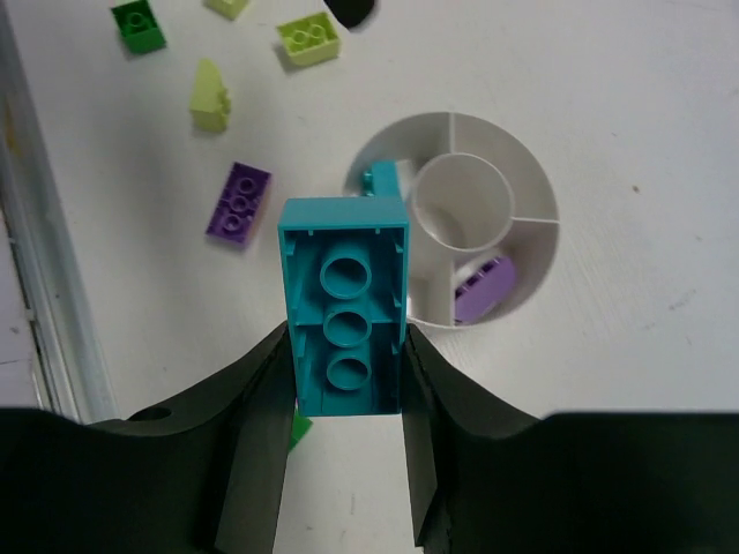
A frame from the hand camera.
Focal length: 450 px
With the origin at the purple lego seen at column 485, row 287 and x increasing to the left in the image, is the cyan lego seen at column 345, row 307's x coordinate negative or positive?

Positive.

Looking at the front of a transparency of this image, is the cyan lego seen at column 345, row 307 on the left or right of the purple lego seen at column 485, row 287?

Left.

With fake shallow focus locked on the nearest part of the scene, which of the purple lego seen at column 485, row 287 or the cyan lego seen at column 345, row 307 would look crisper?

The cyan lego.

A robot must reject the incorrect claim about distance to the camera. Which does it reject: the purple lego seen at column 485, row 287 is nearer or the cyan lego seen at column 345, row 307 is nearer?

The purple lego is nearer.

